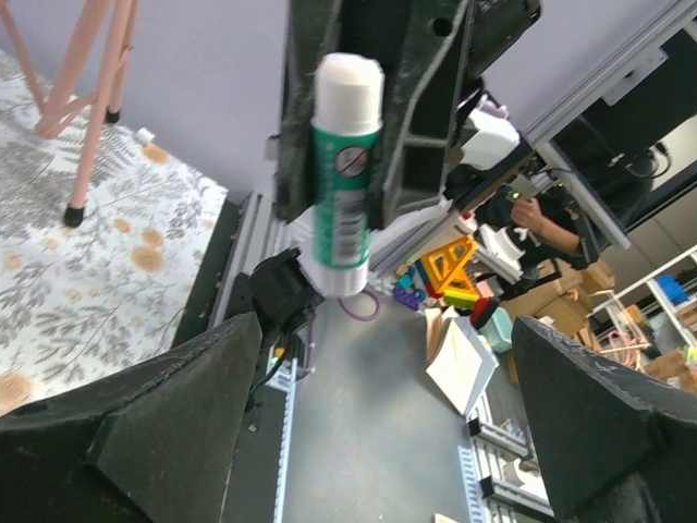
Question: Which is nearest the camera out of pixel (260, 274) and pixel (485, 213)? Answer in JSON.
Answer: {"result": "pixel (260, 274)"}

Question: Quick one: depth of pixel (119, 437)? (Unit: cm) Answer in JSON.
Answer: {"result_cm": 7.7}

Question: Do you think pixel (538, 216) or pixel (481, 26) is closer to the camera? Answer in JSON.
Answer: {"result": "pixel (481, 26)"}

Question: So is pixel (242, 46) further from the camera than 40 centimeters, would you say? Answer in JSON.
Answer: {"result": true}

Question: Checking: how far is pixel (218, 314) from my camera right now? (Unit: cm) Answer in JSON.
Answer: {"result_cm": 63.5}

